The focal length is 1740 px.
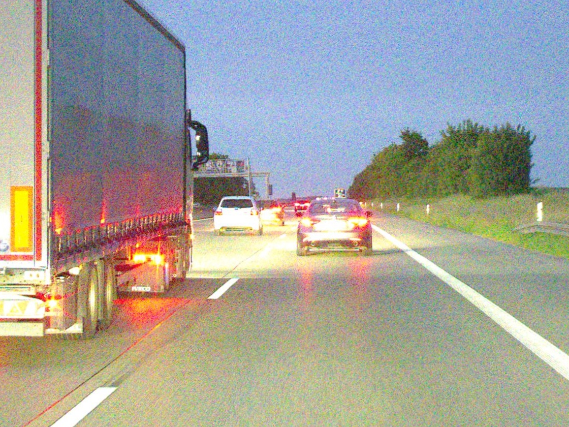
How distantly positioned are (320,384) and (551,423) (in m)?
2.95

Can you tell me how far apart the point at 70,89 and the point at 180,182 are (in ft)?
32.7

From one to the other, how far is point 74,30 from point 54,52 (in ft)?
4.13

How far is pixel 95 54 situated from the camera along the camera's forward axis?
56.3 ft

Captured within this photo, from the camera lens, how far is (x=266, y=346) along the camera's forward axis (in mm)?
17956

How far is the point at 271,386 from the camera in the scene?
14.3m

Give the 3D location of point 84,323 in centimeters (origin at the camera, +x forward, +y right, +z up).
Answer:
(1715, -196, -107)

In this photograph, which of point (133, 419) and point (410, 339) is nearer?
point (133, 419)

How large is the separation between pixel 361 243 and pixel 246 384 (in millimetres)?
27149

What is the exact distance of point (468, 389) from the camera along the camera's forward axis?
46.2 feet

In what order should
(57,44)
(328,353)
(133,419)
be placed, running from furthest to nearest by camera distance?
1. (328,353)
2. (57,44)
3. (133,419)

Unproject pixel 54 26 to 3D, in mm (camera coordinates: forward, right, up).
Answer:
(14632, -1921, 1551)

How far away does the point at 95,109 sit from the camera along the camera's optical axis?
17.2m

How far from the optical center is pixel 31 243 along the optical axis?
13.9m

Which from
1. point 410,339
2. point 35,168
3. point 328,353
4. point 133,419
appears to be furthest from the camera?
point 410,339

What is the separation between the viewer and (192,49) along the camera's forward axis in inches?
1075

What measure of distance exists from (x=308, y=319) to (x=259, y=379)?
721 centimetres

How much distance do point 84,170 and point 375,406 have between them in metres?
4.87

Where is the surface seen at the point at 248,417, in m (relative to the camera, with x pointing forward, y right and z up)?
(12.29, -0.25, -1.43)

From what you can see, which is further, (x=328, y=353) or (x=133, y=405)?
(x=328, y=353)

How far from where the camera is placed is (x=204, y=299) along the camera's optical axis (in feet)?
83.8

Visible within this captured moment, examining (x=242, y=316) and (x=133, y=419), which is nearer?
(x=133, y=419)

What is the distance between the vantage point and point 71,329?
652 inches
